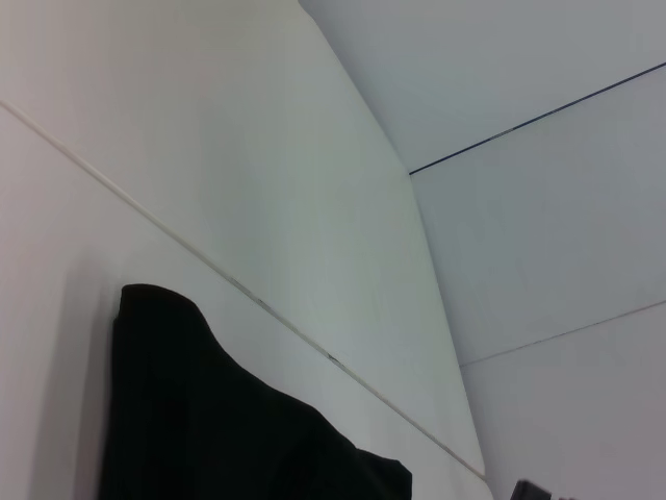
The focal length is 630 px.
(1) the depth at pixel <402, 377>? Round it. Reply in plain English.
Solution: That's 70cm.
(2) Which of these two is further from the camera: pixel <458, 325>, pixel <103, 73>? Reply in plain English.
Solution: pixel <458, 325>
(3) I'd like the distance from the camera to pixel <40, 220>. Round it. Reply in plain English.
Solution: The depth is 28cm.
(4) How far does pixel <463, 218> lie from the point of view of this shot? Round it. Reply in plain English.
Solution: Pixel <463, 218> sits about 113cm away.
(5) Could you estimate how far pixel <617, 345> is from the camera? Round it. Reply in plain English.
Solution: 92cm from the camera.
